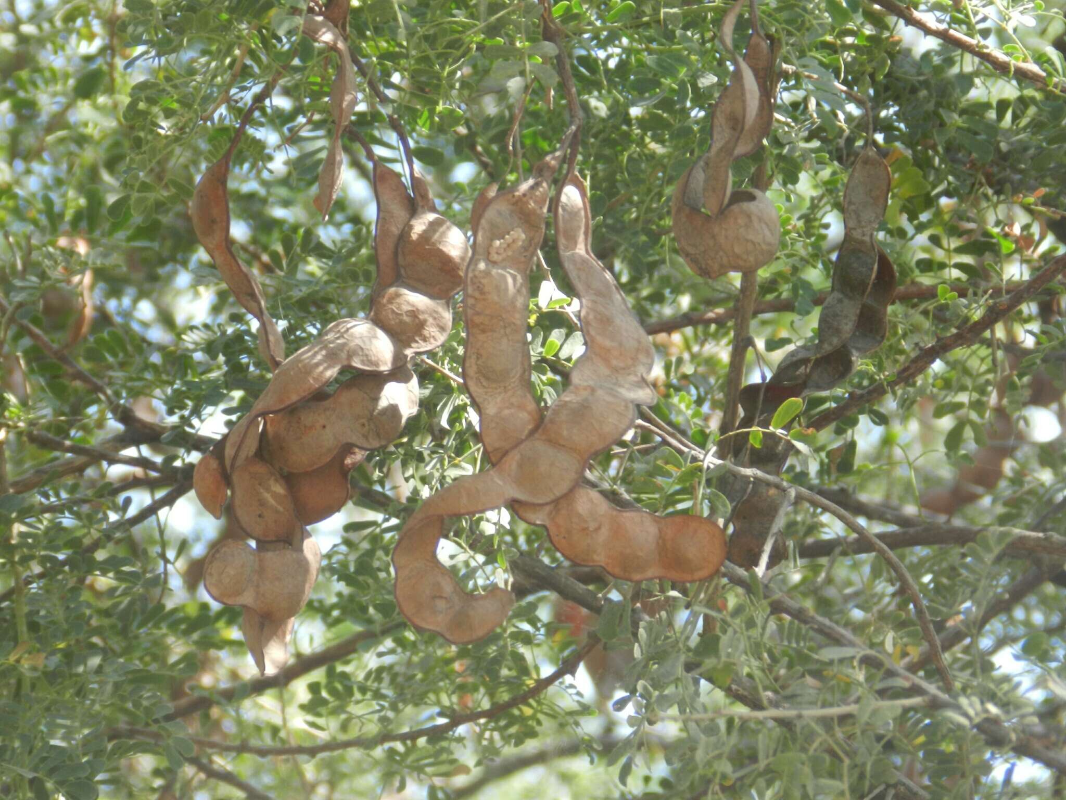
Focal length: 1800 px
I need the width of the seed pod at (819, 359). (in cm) 1.7 centimeters.
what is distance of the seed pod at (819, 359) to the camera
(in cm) 48.2 centimeters.
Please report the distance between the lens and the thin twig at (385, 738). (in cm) 55.5 centimeters.
